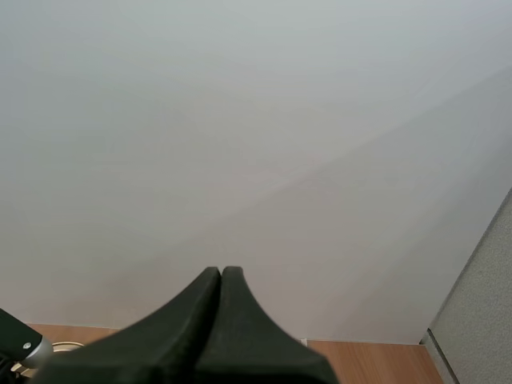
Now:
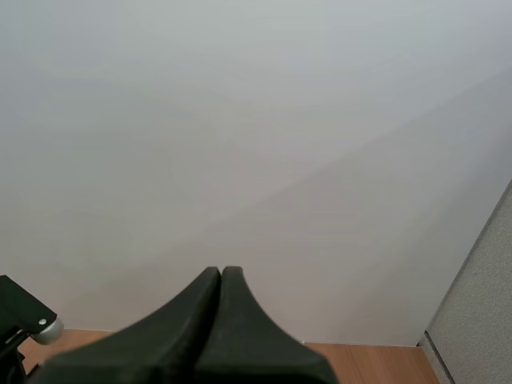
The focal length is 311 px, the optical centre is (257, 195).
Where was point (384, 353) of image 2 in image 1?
[386, 350]
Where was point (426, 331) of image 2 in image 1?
[429, 329]
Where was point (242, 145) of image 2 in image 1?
[244, 140]
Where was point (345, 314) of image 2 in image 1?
[347, 312]
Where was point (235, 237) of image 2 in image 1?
[236, 234]
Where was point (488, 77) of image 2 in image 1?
[496, 70]
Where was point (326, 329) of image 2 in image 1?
[327, 326]
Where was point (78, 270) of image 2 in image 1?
[78, 267]
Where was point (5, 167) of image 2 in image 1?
[3, 163]
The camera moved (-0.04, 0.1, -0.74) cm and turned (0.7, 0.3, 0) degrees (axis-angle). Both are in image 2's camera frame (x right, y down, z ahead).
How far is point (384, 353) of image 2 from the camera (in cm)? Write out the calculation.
Match in image 1: (386, 350)
Lens distortion: small
Without the rotation = (386, 350) rotated by (-0.7, -0.3, 0) degrees = (385, 354)
Shift in x = 385 - 384 = 1 px, too small to triangulate
Estimated depth ≈ 65.5 cm
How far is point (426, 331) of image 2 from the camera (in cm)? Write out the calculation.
Match in image 1: (429, 329)
Lens distortion: small
Without the rotation = (429, 329) rotated by (-0.7, -0.3, 0) degrees = (428, 333)
Shift in x = 428 - 426 = 2 px, too small to triangulate
Estimated depth ≈ 66.1 cm
